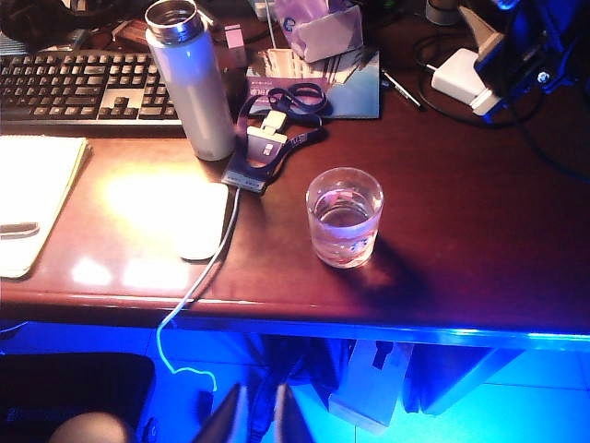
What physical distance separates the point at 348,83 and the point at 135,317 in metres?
0.443

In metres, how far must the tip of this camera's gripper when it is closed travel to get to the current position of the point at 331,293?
0.378

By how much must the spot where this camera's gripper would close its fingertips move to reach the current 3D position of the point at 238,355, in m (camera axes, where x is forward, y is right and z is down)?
(1.200, -0.190, 0.373)

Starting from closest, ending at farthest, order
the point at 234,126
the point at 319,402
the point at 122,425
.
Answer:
1. the point at 122,425
2. the point at 234,126
3. the point at 319,402

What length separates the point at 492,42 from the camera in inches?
15.41

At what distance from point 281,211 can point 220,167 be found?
0.379ft

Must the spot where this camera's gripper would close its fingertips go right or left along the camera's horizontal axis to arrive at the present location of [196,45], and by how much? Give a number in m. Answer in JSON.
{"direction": "left", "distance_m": 0.103}

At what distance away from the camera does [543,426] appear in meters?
1.171

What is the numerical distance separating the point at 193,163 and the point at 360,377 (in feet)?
2.317

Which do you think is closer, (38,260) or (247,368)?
(38,260)

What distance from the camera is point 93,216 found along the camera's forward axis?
54.2 centimetres

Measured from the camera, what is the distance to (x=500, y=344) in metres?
0.459

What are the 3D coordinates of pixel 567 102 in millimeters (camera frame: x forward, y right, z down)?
(605, 381, -172)

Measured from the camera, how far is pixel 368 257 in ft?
1.586

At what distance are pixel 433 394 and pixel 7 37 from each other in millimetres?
1157

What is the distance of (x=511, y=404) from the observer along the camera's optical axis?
1.206 m

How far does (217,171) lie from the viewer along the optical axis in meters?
0.573

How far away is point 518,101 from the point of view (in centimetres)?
61.0

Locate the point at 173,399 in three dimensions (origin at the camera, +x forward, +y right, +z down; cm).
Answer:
(124.2, -38.1, 52.1)

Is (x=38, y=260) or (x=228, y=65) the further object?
(x=228, y=65)

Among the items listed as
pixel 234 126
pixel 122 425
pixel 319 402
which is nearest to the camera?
pixel 122 425

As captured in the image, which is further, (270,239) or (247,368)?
(247,368)

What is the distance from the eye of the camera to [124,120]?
608 millimetres

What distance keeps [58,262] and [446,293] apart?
17.97 inches

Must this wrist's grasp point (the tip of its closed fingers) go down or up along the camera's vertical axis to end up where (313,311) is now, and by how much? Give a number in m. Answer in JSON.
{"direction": "down", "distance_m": 0.060}

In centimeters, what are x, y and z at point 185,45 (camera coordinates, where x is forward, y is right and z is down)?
(43.7, -12.2, -18.4)

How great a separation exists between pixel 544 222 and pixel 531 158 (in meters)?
0.101
